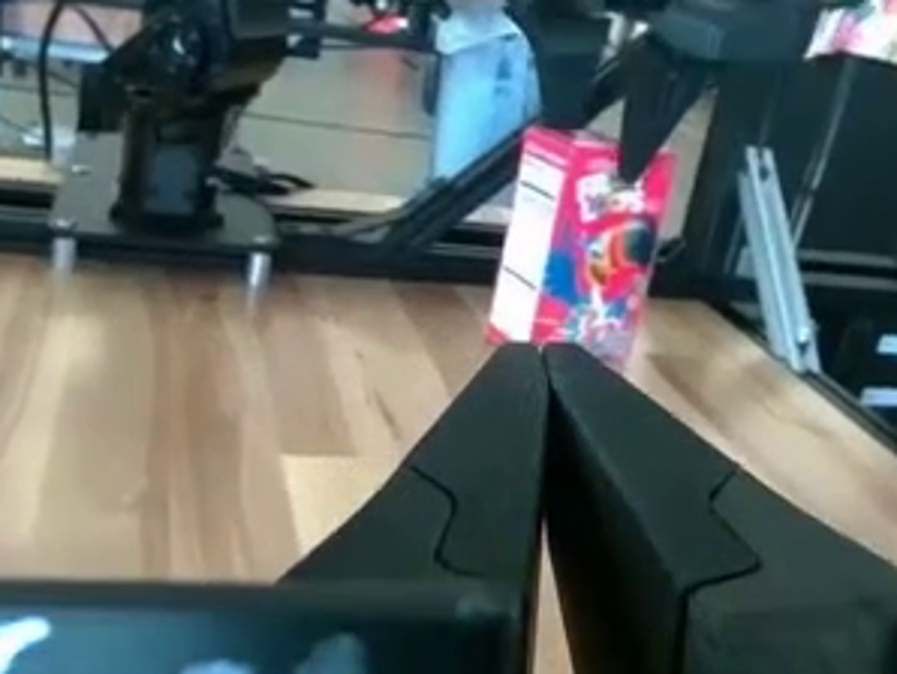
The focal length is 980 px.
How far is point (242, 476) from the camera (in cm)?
37.4
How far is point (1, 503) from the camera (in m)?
0.332
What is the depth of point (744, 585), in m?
0.057
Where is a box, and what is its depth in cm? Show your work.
Position in the image: (579, 245)
Endpoints: (510, 231), (652, 260)
Span in pixels = √((652 - 510)² + (260 - 231)²) = 145 px
Physical span ≈ 7.9 cm
Distance from the camera = focal length × physical span / span in pixels = 980 × 7.9 / 145 = 53.4 cm
